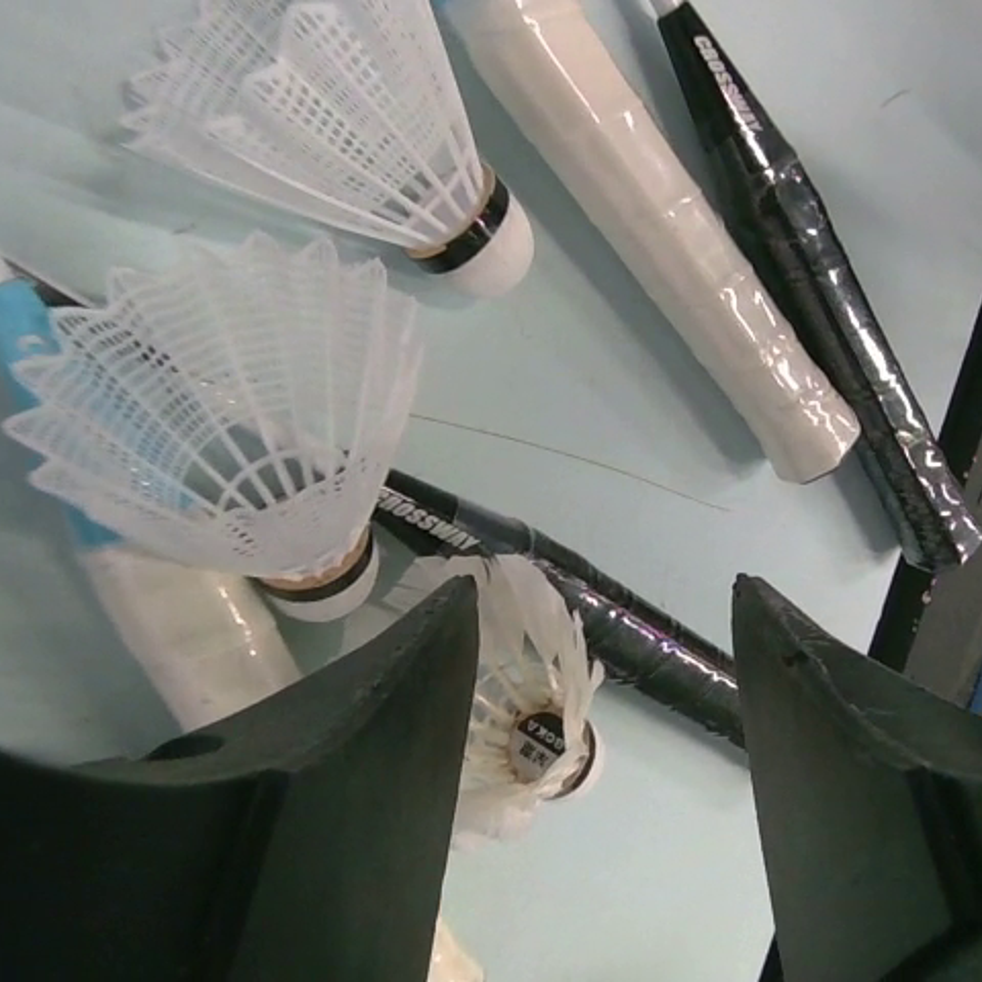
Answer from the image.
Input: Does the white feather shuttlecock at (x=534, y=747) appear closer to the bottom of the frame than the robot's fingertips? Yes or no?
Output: Yes
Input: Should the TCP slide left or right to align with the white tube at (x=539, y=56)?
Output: left
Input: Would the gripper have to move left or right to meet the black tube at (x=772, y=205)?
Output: right
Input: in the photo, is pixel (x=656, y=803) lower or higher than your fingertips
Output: Lower
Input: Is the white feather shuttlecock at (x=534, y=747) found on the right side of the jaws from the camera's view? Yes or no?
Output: No
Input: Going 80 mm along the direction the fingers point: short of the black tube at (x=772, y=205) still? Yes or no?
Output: Yes
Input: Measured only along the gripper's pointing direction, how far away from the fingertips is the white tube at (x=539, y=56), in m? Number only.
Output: 0.10
